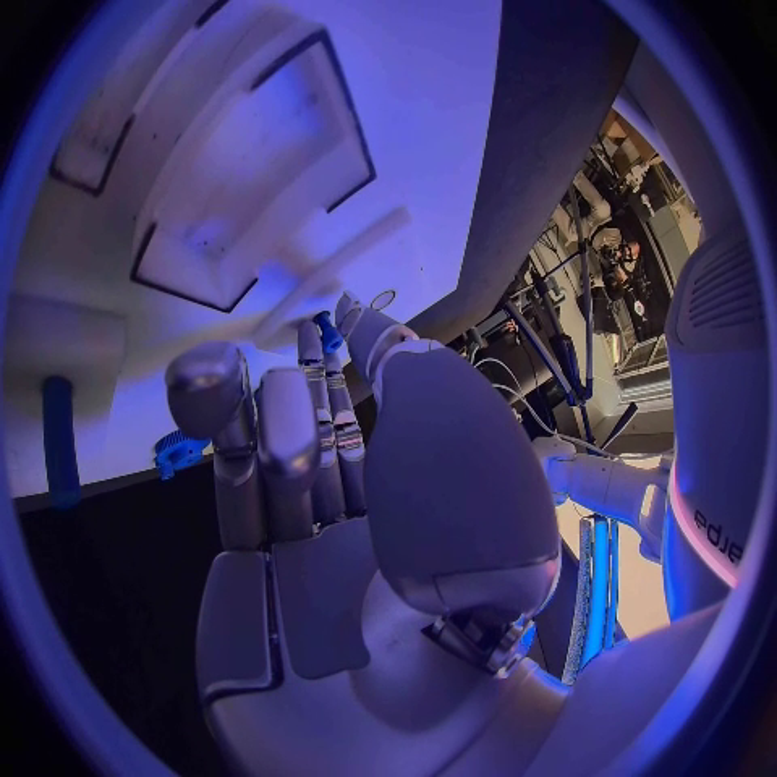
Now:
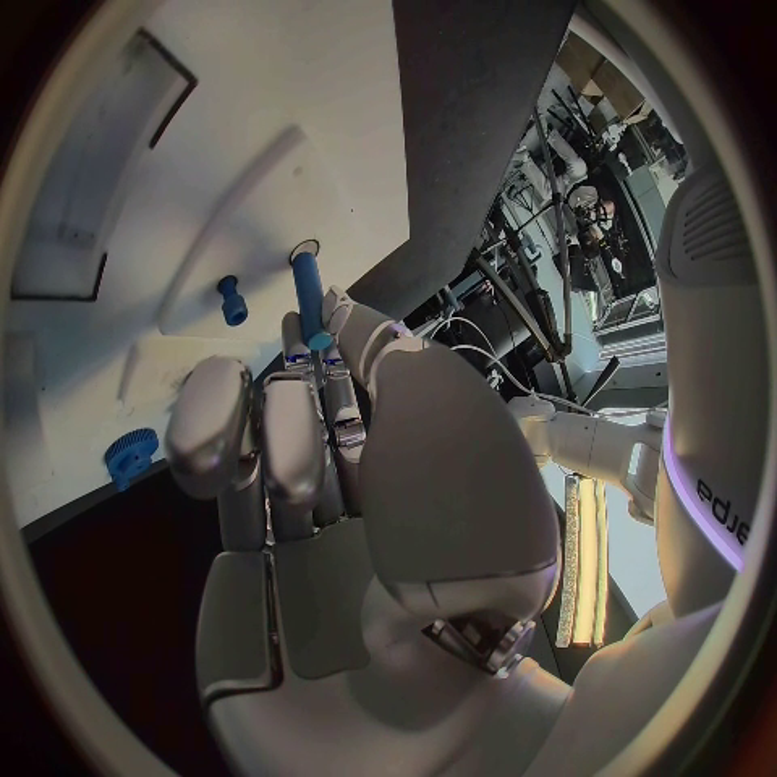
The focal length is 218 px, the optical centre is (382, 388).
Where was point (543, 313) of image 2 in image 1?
[566, 357]
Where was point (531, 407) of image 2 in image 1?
[554, 447]
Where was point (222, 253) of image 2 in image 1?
[324, 293]
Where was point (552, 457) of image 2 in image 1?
[570, 496]
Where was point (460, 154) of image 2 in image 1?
[507, 223]
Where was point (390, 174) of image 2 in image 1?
[456, 242]
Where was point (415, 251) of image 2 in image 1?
[456, 298]
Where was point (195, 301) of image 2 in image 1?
[288, 328]
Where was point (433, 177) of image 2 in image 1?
[483, 241]
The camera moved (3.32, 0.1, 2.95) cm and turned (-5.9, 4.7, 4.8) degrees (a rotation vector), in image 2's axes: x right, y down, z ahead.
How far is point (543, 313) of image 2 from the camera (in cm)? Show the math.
In image 1: (566, 357)
Lens distortion: too large to triangulate
Estimated depth ~ 53.9 cm
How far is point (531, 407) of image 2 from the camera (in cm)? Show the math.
In image 1: (554, 447)
Lens distortion: too large to triangulate
Estimated depth ~ 38.3 cm
